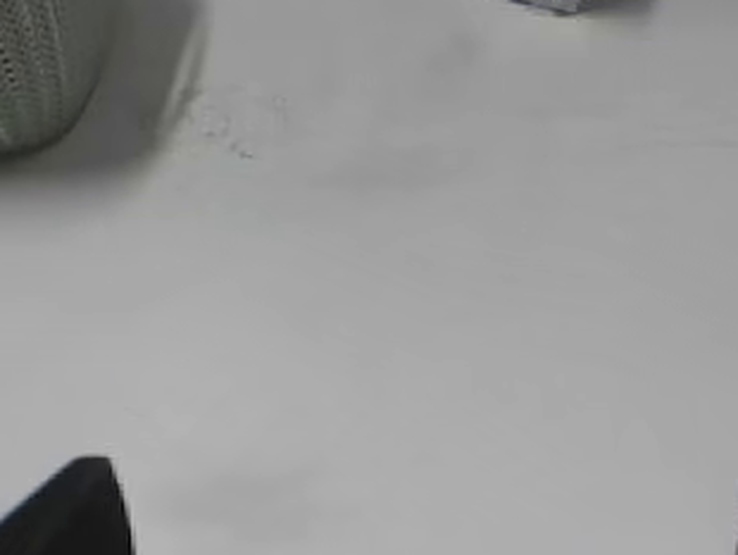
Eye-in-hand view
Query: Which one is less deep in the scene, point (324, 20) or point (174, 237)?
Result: Point (174, 237).
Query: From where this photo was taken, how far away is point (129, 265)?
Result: 17.8 inches.
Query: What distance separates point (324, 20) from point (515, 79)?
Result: 3.7 inches.
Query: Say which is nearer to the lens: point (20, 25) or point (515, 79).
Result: Point (20, 25).
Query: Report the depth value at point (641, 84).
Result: 19.5 inches.
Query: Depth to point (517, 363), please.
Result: 16.1 inches.
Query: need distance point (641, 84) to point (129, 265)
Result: 8.9 inches.
